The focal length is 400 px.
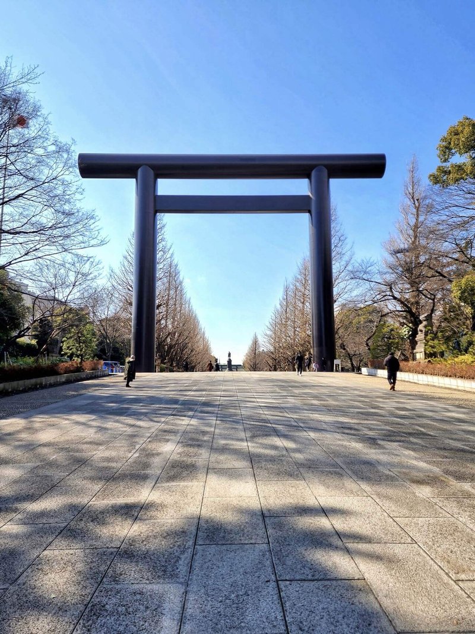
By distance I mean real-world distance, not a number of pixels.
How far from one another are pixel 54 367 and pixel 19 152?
6.92 metres

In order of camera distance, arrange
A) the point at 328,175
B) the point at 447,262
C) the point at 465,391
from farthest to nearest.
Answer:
the point at 328,175, the point at 447,262, the point at 465,391

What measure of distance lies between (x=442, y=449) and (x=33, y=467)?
4402mm

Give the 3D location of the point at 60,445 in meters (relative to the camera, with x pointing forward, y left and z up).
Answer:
(4.78, 2.14, -1.55)

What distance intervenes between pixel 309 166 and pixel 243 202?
4014mm

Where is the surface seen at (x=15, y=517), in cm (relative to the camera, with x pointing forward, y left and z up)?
(278, 156, -140)

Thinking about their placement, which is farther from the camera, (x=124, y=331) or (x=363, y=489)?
(x=124, y=331)

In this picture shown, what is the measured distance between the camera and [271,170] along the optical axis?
68.0 ft

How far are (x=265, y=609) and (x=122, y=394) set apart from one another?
345 inches

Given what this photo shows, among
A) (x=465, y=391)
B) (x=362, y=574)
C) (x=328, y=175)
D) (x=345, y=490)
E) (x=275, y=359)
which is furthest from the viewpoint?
(x=275, y=359)

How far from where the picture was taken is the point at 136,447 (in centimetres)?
464

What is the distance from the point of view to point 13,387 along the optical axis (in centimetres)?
1044

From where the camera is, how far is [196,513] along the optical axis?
2.79 metres

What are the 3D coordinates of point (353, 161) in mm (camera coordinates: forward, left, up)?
(20953, -6134, 8190)

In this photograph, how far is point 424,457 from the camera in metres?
4.20

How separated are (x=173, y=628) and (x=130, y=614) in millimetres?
225

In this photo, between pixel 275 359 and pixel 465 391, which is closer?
pixel 465 391

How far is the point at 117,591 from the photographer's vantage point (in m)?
1.90

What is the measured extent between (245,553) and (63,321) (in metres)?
13.3

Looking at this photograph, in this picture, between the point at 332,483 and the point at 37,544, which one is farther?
the point at 332,483

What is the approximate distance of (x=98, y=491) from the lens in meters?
3.25

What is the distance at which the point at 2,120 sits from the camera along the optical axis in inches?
357

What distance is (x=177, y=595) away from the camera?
73.6 inches
